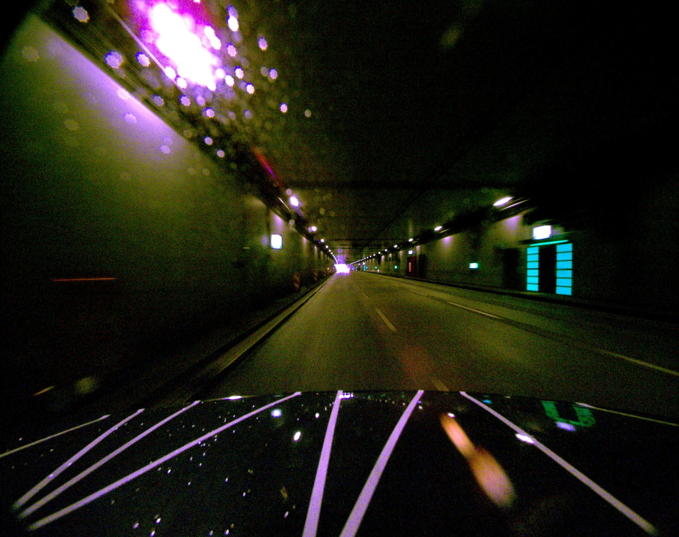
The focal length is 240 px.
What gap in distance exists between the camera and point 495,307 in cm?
870

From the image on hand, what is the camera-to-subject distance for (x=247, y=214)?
8180mm

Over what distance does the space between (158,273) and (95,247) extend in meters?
1.14

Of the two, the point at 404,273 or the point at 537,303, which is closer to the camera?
the point at 537,303

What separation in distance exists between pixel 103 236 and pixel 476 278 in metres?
18.3

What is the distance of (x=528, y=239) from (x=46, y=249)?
15628 millimetres

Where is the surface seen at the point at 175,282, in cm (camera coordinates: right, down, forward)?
(-325, 22, 470)

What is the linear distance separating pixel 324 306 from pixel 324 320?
2.98 meters

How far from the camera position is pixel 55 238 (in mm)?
2743

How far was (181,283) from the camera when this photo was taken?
4.85 meters

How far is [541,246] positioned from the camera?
1111 cm

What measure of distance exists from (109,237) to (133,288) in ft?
2.71

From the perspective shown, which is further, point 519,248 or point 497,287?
point 497,287

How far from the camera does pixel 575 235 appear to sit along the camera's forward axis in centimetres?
944

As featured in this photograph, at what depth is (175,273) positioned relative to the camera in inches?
185

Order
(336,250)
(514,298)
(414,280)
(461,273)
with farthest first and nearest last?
1. (336,250)
2. (414,280)
3. (461,273)
4. (514,298)

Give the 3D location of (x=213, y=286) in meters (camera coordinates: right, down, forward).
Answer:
(-3.21, 0.40, 6.02)

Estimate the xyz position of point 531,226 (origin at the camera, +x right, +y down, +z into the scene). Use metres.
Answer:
(9.30, -2.17, 11.65)

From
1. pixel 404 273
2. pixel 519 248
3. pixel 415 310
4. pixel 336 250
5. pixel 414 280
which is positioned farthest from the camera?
pixel 336 250

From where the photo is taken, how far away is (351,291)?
1631 centimetres

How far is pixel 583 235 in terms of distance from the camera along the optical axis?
29.9ft

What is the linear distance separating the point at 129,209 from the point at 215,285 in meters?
2.78

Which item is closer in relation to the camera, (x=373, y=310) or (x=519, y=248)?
(x=373, y=310)
